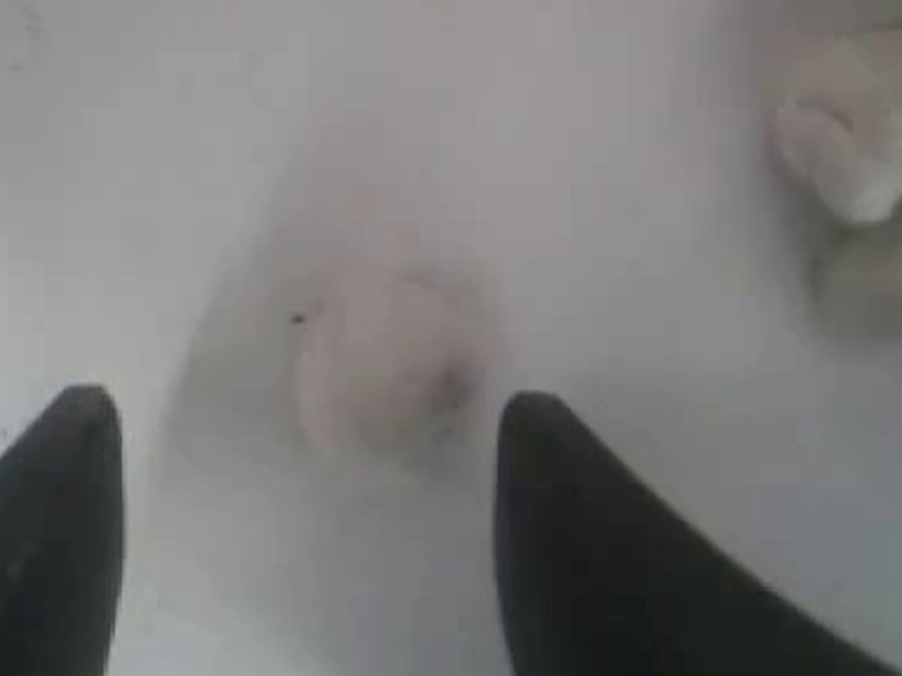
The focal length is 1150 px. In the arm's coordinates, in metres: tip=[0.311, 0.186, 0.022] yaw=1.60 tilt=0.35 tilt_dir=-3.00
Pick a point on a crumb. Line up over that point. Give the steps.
Crumb: pixel (384, 355)
Going straight down, the gripper lands at: (302, 445)
Offset right in the image ≈ 0.009 m
Offset up in the image ≈ 0.011 m
Image right, in the arm's axes = (cos(yaw), sin(yaw)) = (cos(1.60), sin(1.60)) = (-0.029, 1.000)
Image up, in the arm's axes = (-sin(yaw), cos(yaw)) = (-1.000, -0.029)
Move = offset right · image right + offset up · image up = 0.009 · (-0.029, 1.000) + 0.011 · (-1.000, -0.029) = (-0.011, 0.009) m
Target = tip + move = (0.311, 0.186) + (-0.011, 0.009) = (0.300, 0.195) m
Distance to move = √((-0.011)² + 0.009²) = 0.014 m
Already lined up (within 0.02 m)? 0.014 < 0.02, so yes
